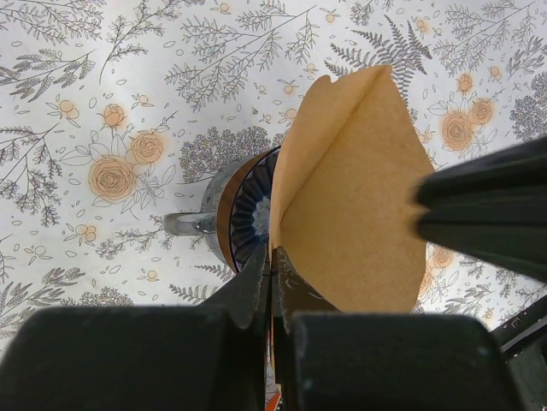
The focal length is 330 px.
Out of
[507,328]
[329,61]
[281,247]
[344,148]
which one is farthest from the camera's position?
[507,328]

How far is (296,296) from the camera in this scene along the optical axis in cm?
8.7

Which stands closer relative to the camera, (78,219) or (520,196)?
(520,196)

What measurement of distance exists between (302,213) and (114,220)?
0.648ft

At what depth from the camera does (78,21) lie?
287mm

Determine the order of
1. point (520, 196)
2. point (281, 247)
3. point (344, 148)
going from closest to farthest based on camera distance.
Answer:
point (520, 196) → point (281, 247) → point (344, 148)

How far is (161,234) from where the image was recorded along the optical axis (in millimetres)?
306

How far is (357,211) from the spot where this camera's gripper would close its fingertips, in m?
0.053

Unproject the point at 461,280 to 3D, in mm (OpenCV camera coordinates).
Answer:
(215, 83, 382)

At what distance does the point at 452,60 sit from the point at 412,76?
2.25 inches

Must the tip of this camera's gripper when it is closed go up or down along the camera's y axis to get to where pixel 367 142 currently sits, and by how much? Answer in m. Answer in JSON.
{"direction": "up", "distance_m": 0.052}

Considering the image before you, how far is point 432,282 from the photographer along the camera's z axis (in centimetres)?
37.3

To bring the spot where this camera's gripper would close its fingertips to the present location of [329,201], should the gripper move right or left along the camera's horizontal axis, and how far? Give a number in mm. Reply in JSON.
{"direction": "right", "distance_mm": 31}

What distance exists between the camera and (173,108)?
30.7cm

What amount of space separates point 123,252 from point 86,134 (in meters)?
0.109

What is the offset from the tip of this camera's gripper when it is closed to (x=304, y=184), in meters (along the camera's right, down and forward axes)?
(0.018, -0.032, 0.027)

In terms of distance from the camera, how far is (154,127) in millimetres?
303

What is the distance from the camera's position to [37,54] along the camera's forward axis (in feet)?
0.920

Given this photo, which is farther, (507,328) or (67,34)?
(507,328)

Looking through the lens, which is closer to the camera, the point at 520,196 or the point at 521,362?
the point at 520,196

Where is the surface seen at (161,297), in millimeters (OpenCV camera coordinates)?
(-105, 82, 307)

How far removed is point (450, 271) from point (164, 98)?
0.356 meters

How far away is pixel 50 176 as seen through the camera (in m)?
0.284

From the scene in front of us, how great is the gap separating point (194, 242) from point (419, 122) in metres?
0.272

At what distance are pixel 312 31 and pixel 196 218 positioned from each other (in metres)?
0.232

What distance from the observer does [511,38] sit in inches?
15.43

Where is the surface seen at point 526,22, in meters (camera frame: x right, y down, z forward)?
(0.302, -0.223, 0.396)
